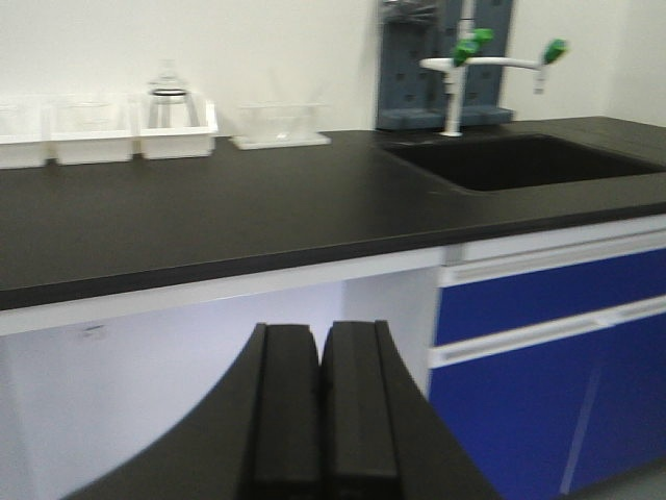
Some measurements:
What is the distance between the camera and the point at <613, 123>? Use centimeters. About 155.4 centimeters from the camera.
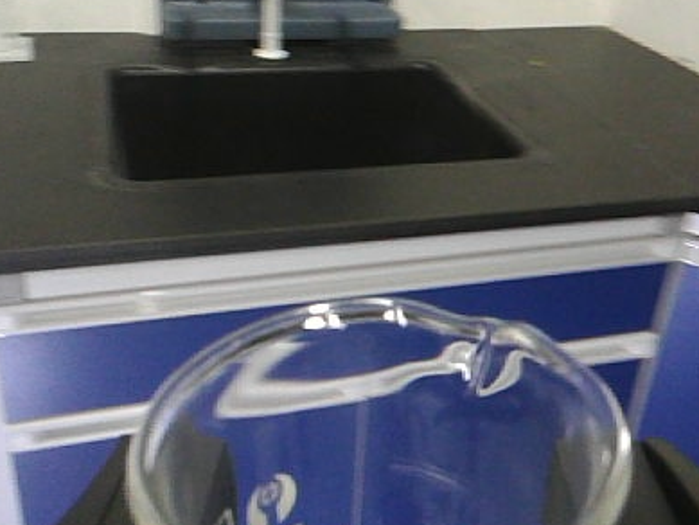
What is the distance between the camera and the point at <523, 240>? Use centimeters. About 100.6 centimeters from the camera.
